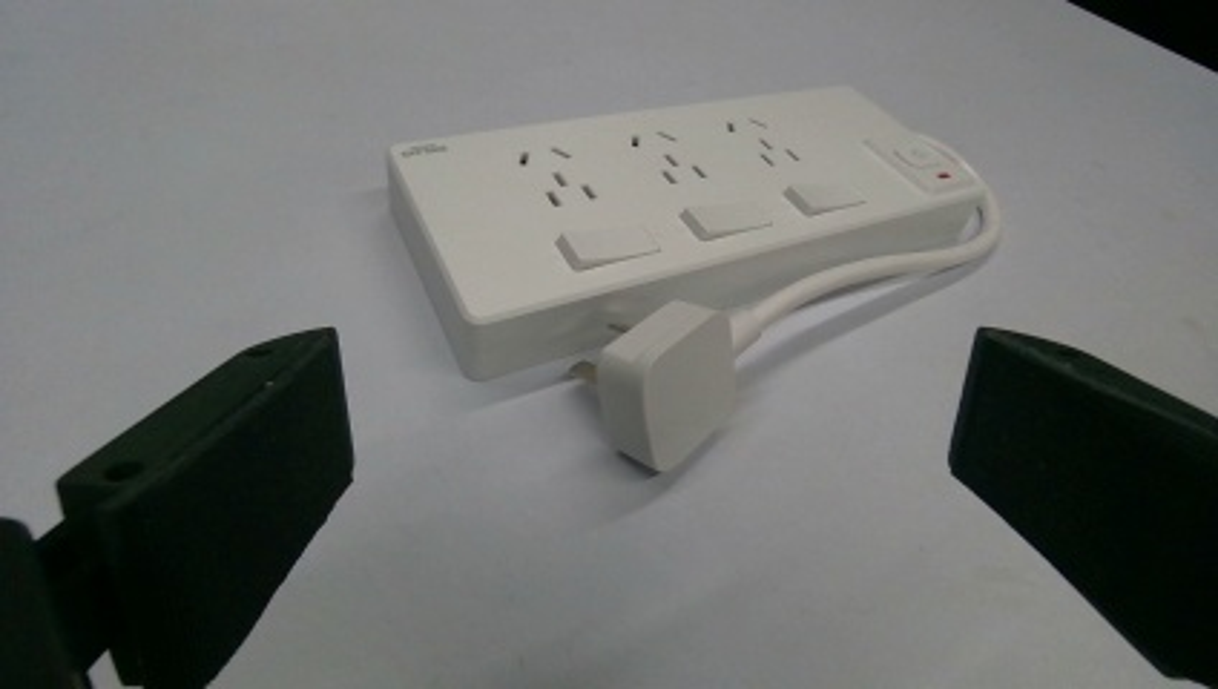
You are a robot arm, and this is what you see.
Prompt: Zoomed in at the bottom of this image and scrolling up, which of the plug or the power strip comes into view first?
(A) the power strip
(B) the plug
Response: (B) the plug

Prompt: A curtain is raised over the photo from its bottom edge. Which of the power strip or the plug gets covered first?
(A) the plug
(B) the power strip
Response: (A) the plug

Prompt: Should I tell someone to clear more table space for the power strip than for the plug?
(A) no
(B) yes
Response: (B) yes

Prompt: Which would leave more of the scene visible when the robot holds it up to its camera, the plug or the power strip?
(A) the plug
(B) the power strip
Response: (A) the plug

